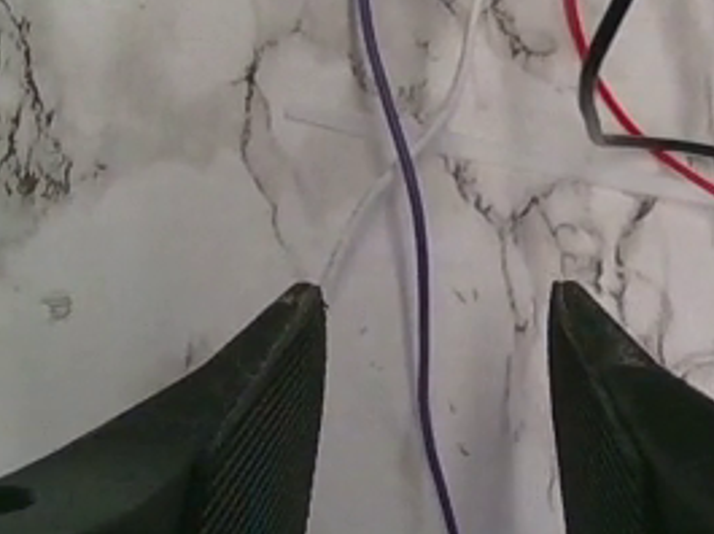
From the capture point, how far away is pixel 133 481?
85 mm

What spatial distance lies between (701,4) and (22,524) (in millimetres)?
212

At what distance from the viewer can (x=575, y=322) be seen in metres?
0.13

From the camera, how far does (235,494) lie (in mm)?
90

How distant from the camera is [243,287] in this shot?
0.17m

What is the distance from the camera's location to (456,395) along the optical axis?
194mm

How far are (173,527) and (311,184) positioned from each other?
0.11 m

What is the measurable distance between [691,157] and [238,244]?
0.12m

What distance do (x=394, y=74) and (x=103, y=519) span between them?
0.13 meters

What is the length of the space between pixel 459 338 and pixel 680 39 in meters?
0.09

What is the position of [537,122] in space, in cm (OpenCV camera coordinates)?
(3.6, -2.9, 21.0)

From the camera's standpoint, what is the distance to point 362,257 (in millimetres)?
185

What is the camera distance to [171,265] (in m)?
0.17

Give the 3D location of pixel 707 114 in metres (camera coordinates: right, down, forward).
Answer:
(0.082, -0.035, 0.239)

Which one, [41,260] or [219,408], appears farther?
[41,260]

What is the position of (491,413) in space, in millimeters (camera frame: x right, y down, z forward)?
(25, 27, 198)

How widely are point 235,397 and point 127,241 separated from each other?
0.210 ft

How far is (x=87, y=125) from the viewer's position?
6.31 inches

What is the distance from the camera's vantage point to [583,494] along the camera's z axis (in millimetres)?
116
